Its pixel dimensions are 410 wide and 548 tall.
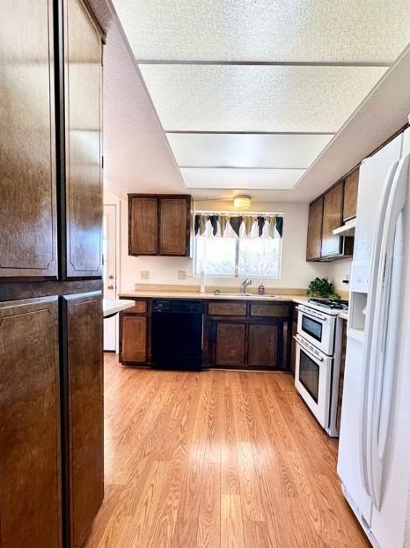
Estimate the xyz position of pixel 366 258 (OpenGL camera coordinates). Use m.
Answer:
(0.75, 0.07, -1.25)

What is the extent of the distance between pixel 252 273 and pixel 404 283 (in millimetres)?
2898

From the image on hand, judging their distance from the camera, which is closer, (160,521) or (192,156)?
(160,521)

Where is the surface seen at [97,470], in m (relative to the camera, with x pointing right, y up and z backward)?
(-0.47, -0.87, -1.16)

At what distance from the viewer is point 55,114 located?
2.91 ft

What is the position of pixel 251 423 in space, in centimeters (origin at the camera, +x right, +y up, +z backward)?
(36, -117, -203)

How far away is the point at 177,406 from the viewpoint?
7.47ft

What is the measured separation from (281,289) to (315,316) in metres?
1.55

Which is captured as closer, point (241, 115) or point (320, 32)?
point (320, 32)

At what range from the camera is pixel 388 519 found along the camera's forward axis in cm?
92

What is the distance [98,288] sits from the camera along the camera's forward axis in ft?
3.92

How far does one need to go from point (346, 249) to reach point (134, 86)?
2.15 metres

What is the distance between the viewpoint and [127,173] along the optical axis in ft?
9.33

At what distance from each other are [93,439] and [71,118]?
1.22m

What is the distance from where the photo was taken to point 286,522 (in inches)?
45.9

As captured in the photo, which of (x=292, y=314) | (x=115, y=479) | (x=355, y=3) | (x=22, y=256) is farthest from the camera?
(x=292, y=314)

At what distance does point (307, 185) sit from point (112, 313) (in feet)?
8.26

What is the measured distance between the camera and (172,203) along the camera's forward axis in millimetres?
3506

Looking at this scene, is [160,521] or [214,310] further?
[214,310]

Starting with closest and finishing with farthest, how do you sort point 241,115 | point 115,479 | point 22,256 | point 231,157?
point 22,256 < point 115,479 < point 241,115 < point 231,157

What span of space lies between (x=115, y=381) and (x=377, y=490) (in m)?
2.45

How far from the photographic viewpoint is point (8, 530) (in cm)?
65

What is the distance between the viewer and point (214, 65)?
1436mm
